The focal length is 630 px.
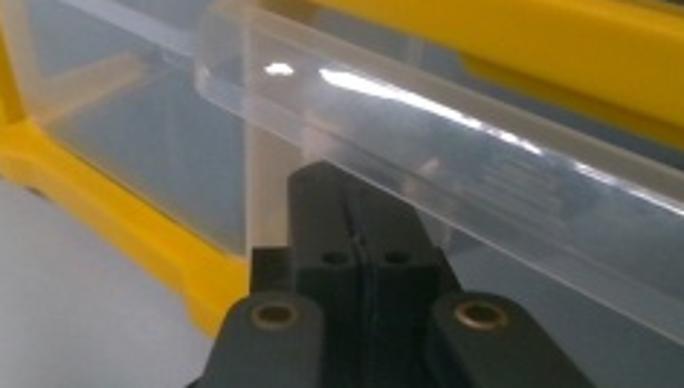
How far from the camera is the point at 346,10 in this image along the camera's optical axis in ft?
0.317

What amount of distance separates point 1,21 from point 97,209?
69mm

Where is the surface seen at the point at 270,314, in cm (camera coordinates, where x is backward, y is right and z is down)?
(-7.3, -0.8, 1.4)

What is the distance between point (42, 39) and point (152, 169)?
0.055 m

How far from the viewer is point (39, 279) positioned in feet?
0.623

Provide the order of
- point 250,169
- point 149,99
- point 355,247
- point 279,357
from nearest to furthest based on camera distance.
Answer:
1. point 279,357
2. point 355,247
3. point 250,169
4. point 149,99

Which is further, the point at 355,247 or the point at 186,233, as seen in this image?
the point at 186,233

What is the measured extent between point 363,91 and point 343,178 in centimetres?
3.1

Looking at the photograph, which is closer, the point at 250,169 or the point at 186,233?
the point at 250,169

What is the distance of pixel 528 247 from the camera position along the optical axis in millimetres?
72

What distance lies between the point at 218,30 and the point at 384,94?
0.049m

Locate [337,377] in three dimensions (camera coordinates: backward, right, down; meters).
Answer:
(-0.081, -0.001, 0.023)

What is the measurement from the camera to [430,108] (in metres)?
0.075

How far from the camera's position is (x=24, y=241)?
0.662 feet

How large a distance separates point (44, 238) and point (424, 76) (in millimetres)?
171

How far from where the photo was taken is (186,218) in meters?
0.175

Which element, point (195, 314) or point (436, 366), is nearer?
point (436, 366)

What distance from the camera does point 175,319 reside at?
18.2cm

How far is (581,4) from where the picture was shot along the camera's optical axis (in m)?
0.078

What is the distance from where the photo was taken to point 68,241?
0.667 ft

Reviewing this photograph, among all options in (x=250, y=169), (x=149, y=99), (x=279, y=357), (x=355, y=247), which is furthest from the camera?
(x=149, y=99)

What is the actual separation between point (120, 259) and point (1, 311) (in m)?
0.038

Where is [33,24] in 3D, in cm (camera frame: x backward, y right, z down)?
(-18.2, -9.4, -5.2)
